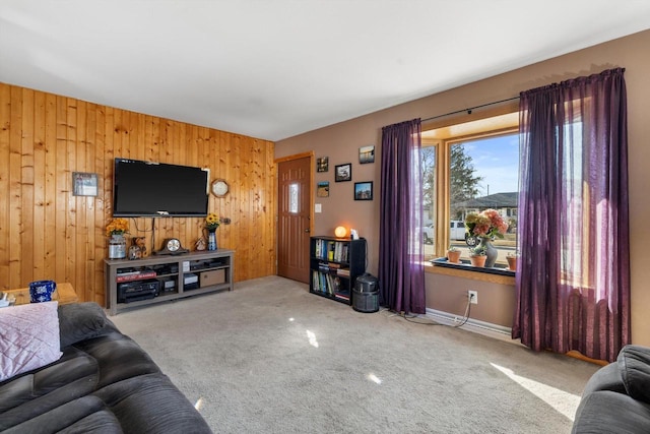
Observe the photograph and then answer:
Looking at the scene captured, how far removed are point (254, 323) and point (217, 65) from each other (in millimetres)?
2493

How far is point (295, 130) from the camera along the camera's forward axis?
4.61 meters

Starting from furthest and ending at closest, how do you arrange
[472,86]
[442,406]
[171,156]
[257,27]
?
[171,156] > [472,86] > [257,27] > [442,406]

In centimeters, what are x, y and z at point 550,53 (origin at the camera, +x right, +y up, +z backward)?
(183, 132, -231)

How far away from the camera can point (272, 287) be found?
4391 millimetres

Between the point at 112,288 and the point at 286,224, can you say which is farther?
the point at 286,224

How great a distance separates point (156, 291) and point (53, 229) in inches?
50.3

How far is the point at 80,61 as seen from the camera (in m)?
2.48

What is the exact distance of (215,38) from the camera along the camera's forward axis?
2146 millimetres

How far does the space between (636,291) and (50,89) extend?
556 cm

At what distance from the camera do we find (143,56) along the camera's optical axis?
2.40 m

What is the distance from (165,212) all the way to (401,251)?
122 inches

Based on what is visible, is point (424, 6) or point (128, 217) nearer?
point (424, 6)

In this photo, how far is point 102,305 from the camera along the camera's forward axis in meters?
3.45

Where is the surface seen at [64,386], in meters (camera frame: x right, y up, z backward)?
(-0.98, -0.64, -1.07)

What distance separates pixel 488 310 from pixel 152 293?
370 cm

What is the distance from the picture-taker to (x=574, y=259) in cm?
220

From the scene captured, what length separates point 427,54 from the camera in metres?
2.35

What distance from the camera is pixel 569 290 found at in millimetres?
2219

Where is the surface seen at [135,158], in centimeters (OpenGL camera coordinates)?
(-247, 77, -372)

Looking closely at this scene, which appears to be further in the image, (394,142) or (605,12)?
(394,142)

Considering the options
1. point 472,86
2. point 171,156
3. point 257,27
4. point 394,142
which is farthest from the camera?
point 171,156

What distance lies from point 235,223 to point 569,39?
443 cm
